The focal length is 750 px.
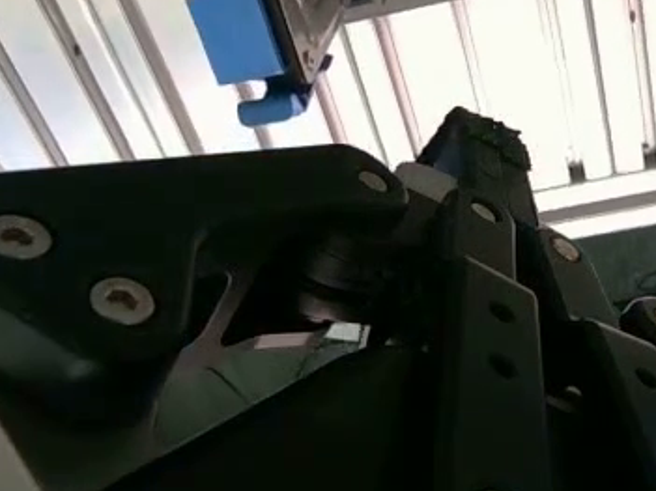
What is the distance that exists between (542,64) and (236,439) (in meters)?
0.327

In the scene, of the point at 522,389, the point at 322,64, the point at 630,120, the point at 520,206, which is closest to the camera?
the point at 522,389

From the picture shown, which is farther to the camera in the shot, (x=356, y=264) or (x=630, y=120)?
(x=630, y=120)

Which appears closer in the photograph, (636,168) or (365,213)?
(365,213)

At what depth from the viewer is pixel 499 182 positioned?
14.1 cm

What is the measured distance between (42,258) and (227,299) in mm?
27

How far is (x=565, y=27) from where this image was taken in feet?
1.130

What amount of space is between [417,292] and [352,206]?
0.050ft

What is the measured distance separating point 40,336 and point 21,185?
21 mm

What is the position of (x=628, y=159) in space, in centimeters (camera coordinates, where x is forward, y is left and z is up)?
(37.8, -16.1, 4.6)

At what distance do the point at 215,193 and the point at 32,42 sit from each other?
0.348 meters

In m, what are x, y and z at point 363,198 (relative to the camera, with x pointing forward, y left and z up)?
(0.107, -0.005, 0.007)

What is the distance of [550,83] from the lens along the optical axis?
0.363 meters

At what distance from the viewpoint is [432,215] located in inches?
4.80

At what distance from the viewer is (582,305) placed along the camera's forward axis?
0.358 feet

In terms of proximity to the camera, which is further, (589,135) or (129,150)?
(129,150)

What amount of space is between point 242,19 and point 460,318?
0.141m

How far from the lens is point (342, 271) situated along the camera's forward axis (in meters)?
0.110

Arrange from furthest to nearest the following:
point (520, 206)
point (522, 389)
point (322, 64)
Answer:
1. point (322, 64)
2. point (520, 206)
3. point (522, 389)

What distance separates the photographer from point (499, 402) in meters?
0.077

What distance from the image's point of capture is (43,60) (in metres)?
0.405

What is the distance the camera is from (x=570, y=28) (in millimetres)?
344

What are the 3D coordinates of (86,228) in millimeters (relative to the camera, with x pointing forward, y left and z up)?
(83, 25, 2)
